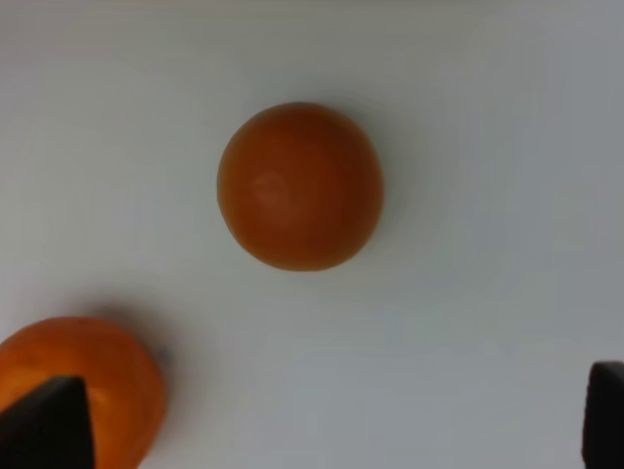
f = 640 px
Input: From this vantage point, how far off is the spot at pixel x=438, y=441?
Output: ~27.8 cm
Input: How far is the spot at pixel x=539, y=391 from me, looking through this camera?
Output: ~27.3 cm
Input: Need depth of the spot at pixel x=600, y=246 from the camera.
Output: ~27.1 cm
Input: Find the depth of the spot at pixel x=255, y=398.
Output: ~28.5 cm
Input: How far away does the spot at pixel x=431, y=444 sit from the point where this was shot?
Output: ~27.8 cm
